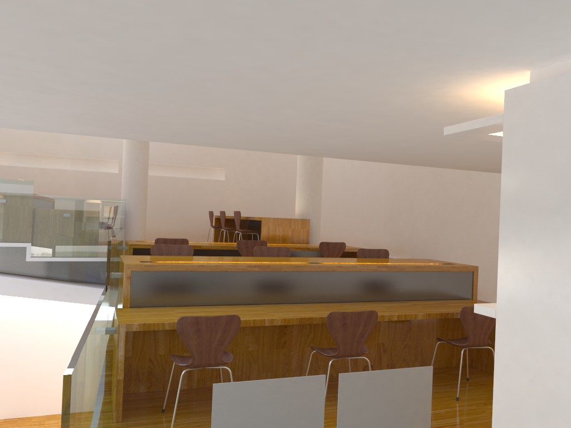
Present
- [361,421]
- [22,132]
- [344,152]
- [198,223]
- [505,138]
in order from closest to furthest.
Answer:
[505,138] < [344,152] < [361,421] < [22,132] < [198,223]

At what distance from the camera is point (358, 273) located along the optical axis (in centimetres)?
422

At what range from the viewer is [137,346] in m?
3.53

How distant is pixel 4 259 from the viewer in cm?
616

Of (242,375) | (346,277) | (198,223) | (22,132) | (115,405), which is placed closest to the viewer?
(115,405)

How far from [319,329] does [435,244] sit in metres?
4.00

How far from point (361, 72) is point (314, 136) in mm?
685

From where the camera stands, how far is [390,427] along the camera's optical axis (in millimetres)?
2091

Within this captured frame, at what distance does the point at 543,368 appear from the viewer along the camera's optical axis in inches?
29.0

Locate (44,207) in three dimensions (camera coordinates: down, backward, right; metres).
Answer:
(-0.09, -6.13, -2.99)

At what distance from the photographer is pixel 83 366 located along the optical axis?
6.34ft

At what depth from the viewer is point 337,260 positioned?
4642 mm

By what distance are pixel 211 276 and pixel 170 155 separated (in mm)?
7034

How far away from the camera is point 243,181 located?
35.8 ft

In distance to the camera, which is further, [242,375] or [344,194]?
[344,194]

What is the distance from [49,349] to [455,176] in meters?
8.05

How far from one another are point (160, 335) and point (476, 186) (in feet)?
15.9

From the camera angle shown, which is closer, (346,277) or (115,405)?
(115,405)

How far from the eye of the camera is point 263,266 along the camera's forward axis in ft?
12.8

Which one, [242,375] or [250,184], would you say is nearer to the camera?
[242,375]

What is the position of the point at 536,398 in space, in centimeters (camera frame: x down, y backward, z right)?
(28, -75, 38)

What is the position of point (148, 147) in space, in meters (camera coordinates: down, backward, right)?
(-1.14, -8.43, -2.34)

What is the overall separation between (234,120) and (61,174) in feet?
30.5
